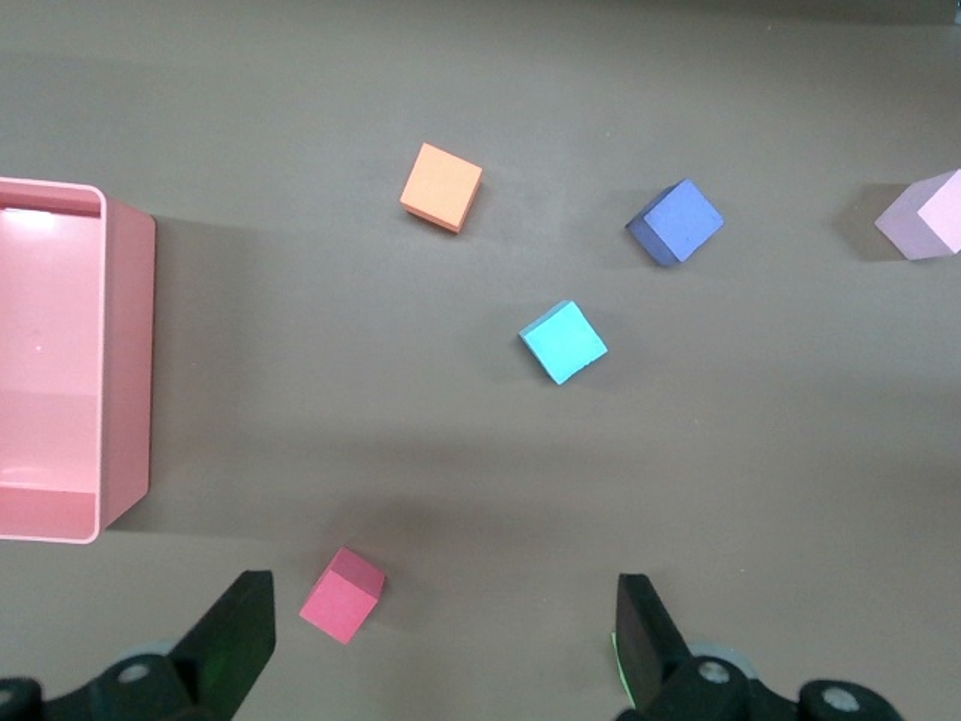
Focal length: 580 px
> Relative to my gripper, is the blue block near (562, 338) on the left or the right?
right
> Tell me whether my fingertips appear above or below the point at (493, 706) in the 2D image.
above
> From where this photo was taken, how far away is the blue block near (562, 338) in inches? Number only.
22.3
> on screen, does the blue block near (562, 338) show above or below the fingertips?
above
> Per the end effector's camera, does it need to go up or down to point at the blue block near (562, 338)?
up
